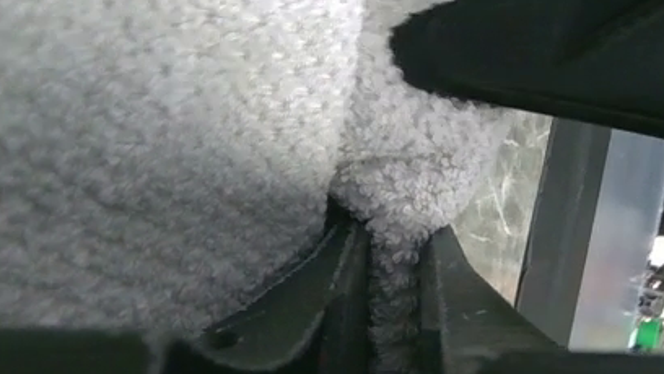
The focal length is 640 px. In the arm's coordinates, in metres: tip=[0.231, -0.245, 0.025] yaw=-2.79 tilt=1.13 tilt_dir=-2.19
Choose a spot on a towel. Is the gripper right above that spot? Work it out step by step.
Towel: pixel (152, 72)
Where the gripper would land: (327, 206)
Gap right in the picture ≈ -0.056 m
Gap up in the picture ≈ 0.047 m
Picture right, in the arm's axes = (cos(yaw), sin(yaw)) = (cos(-2.79), sin(-2.79)) = (-0.939, -0.344)
Picture up, in the arm's axes = (-sin(yaw), cos(yaw)) = (0.344, -0.939)
Move = gap right · picture right + gap up · picture up = -0.056 · (-0.939, -0.344) + 0.047 · (0.344, -0.939) = (0.069, -0.025) m
New position = tip + move = (0.231, -0.245) + (0.069, -0.025) = (0.300, -0.270) m
Distance to move = √(0.069² + (-0.025)²) = 0.073 m
Lined up (within 0.02 m)? 0.073 ≥ 0.02, so no
